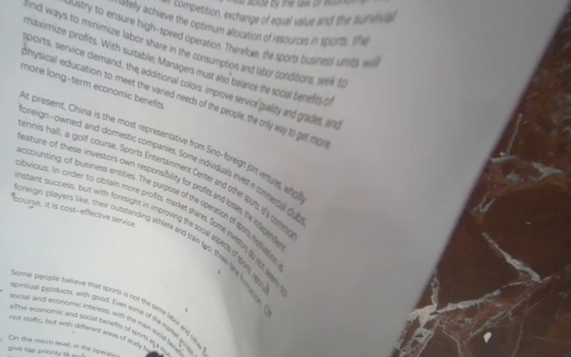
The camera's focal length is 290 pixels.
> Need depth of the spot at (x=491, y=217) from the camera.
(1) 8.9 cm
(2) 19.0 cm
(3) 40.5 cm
2
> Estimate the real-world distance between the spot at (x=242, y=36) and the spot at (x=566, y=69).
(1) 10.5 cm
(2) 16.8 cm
2
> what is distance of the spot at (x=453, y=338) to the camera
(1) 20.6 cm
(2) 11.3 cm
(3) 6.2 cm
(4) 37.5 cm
1
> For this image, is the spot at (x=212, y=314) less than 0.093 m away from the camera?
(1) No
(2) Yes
1
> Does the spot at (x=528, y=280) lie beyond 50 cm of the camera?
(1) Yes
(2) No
2
